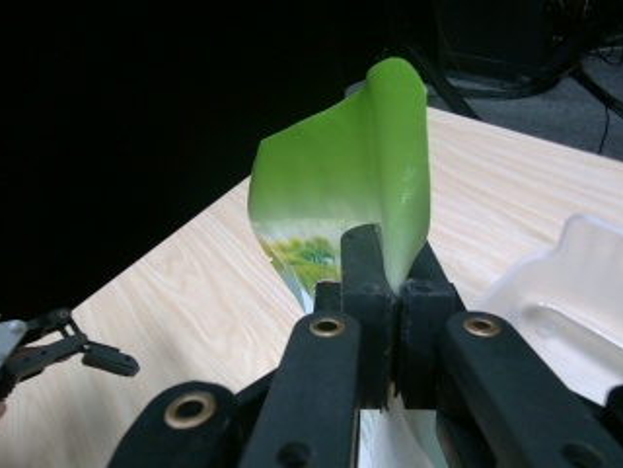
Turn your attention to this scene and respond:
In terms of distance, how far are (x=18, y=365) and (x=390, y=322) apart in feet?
0.99

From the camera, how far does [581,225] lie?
0.783 feet

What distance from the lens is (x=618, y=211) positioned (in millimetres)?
332

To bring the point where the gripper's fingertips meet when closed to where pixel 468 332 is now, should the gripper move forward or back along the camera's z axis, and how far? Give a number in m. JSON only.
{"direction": "back", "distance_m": 0.043}

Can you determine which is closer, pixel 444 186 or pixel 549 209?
pixel 549 209

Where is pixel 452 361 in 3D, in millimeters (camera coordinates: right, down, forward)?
(23, 21, 67)

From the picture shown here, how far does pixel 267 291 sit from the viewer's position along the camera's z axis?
1.324 feet

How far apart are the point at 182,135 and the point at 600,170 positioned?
727 mm

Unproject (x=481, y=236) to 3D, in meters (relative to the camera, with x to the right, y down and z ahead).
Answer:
(0.150, 0.003, 0.363)

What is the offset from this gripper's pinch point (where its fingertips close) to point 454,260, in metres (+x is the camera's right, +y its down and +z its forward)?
(0.106, 0.016, 0.244)

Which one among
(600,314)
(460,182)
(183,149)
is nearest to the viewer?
(600,314)

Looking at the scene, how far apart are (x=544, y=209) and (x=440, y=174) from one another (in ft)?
0.36

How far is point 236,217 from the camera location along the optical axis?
49.8 cm

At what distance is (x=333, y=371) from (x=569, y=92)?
1.69m

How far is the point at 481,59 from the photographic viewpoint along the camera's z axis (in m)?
1.46

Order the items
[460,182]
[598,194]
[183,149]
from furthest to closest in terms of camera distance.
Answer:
[183,149] > [460,182] > [598,194]

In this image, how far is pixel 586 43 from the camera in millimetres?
1434

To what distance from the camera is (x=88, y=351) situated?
0.32 m

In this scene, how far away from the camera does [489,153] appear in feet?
1.41

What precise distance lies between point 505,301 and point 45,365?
0.32 m

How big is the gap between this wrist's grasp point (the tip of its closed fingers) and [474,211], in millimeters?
306

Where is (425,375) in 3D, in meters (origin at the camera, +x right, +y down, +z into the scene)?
(0.021, 0.027, 0.078)

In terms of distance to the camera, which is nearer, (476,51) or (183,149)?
(183,149)

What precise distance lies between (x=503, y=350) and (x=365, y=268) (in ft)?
0.10

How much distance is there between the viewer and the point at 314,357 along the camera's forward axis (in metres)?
0.06

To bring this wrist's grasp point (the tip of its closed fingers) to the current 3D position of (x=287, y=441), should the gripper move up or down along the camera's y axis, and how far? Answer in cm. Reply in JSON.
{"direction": "down", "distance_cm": 1.8}

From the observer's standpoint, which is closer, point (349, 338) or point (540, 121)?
point (349, 338)
